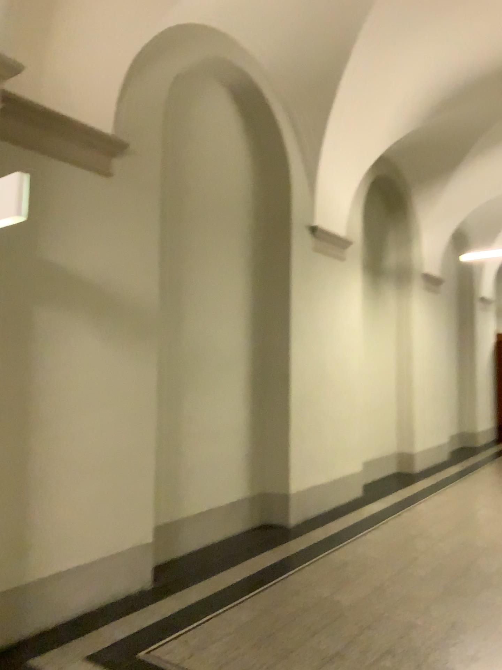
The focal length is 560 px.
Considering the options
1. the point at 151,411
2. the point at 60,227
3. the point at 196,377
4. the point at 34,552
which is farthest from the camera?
the point at 196,377

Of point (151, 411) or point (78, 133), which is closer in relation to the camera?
point (78, 133)

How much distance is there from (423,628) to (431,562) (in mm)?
1162

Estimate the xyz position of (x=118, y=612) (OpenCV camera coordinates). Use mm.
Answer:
(-832, 1727, 3490)

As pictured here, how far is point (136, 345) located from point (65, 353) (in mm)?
591

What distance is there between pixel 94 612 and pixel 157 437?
133 cm

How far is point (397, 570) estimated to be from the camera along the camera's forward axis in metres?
4.26

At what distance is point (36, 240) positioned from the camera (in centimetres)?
331

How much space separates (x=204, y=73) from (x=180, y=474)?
11.3ft

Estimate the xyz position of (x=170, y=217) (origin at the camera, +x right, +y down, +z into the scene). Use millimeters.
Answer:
(-683, -962, 4688)

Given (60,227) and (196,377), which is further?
(196,377)

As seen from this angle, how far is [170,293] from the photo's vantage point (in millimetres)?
4660

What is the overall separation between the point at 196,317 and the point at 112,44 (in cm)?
214

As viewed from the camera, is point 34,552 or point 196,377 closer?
point 34,552

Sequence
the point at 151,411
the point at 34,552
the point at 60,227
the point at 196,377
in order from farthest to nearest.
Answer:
1. the point at 196,377
2. the point at 151,411
3. the point at 60,227
4. the point at 34,552

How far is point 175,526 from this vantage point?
458cm

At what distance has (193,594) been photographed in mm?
3756

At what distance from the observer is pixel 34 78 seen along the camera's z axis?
10.9 ft

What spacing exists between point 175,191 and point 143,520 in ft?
8.60

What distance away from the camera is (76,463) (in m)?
3.49

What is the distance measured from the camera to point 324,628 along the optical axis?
3314 millimetres

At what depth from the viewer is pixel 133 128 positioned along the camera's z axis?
3.95 meters

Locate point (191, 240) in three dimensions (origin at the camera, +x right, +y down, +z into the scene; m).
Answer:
(-0.52, -0.79, 4.81)
